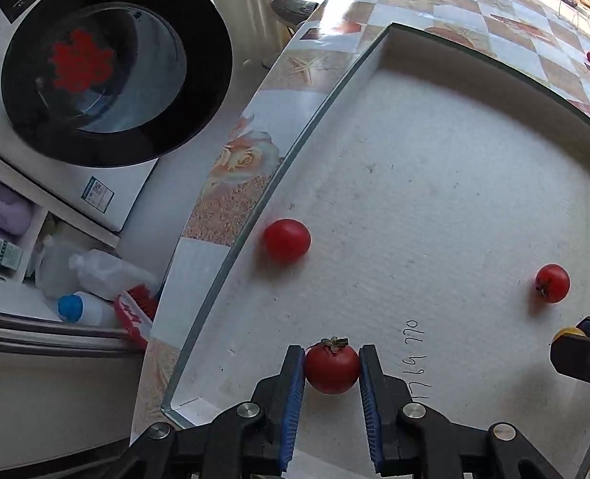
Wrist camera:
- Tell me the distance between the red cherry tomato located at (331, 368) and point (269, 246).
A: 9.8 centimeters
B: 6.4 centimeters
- B: 6.4 centimeters
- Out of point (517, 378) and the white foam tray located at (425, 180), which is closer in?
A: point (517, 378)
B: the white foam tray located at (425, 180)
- A: point (517, 378)
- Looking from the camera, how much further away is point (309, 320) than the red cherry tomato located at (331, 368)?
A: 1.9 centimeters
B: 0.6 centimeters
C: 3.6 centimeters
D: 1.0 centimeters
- C: 3.6 centimeters
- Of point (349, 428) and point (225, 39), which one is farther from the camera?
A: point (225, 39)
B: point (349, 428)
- A: point (225, 39)
